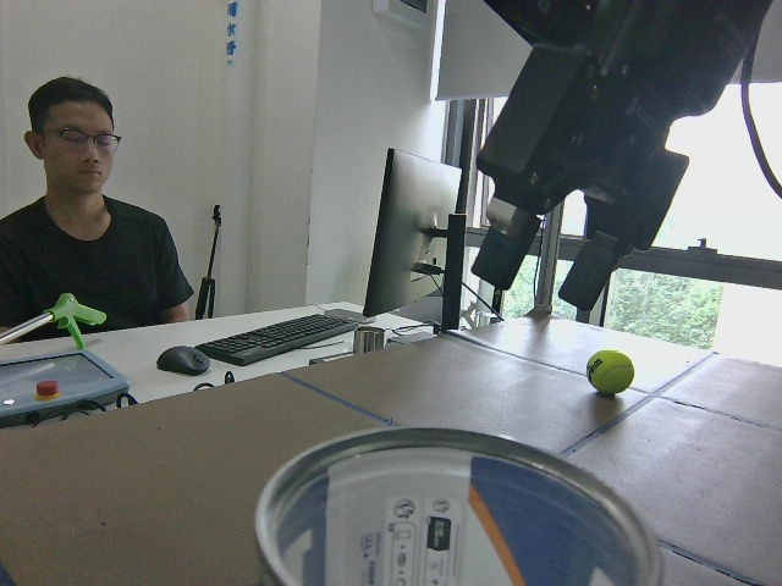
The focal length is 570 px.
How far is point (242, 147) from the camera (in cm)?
262.4
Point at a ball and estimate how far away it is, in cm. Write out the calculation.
Location: (609, 366)
Edges: (587, 372), (633, 372)
Span in pixels = 633 − 587 = 46 px
Physical span ≈ 6.4 cm
Depth = focal length × physical span ÷ span in pixels = 570 × 6.4 ÷ 46 = 79.3 cm
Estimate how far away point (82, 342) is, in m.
1.19
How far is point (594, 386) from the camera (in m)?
0.85
